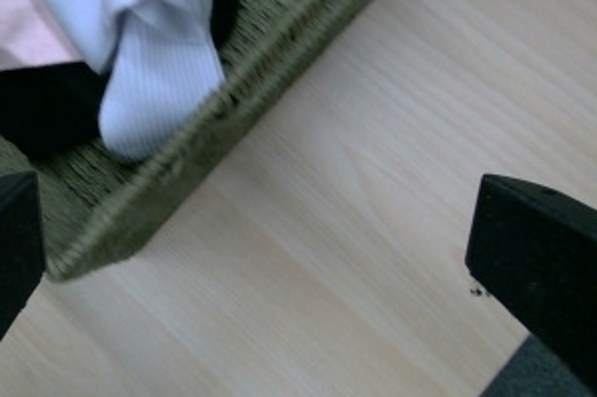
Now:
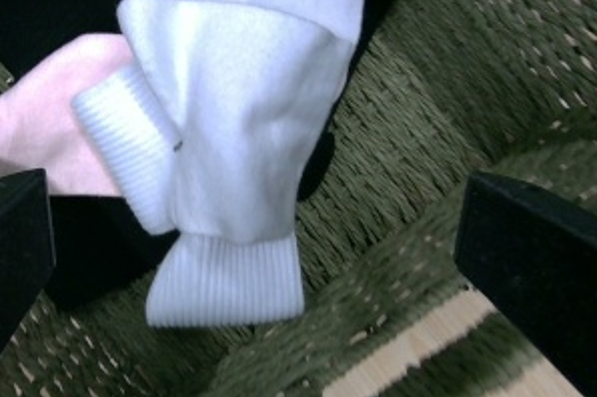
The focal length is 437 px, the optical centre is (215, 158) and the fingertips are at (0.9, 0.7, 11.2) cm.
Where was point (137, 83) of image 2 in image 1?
out of view
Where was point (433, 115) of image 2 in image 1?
out of view
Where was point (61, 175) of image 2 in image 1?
[23, 50]
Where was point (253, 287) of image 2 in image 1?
[183, 84]
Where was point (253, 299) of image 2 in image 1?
[184, 94]
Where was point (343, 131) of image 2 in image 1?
out of view
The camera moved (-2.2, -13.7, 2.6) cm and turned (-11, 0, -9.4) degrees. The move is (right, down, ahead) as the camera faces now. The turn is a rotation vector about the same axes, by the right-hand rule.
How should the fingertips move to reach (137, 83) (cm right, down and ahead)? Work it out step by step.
Match in image 1: out of view, so can't triangulate
Depth by eye ≈ 19.2 cm
Right of the camera = (x - centre x) * depth / focal length = (137 - 215) * 19.2 / 437 = -3.4 cm
Down from the camera = (y - centre y) * depth / focal length = (83 - 158) * 19.2 / 437 = -3.3 cm
Offset = (right, down, depth) - fingertips = (-3.4, -3.3, 19.2) - (0.9, 0.7, 11.2) = (-4.3, -4.0, 8.0) cm
Between the fingers? no
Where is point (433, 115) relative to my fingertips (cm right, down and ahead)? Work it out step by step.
Match in image 1: out of view, so can't triangulate
Depth by eye ≈ 21.7 cm
Right of the camera = (x - centre x) * depth / focal length = (433 - 215) * 21.7 / 437 = 10.8 cm
Down from the camera = (y - centre y) * depth / focal length = (115 - 158) * 21.7 / 437 = -2.1 cm
Offset = (right, down, depth) - fingertips = (10.8, -2.1, 21.7) - (0.9, 0.7, 11.2) = (9.9, -2.8, 10.5) cm
Between the fingers? no
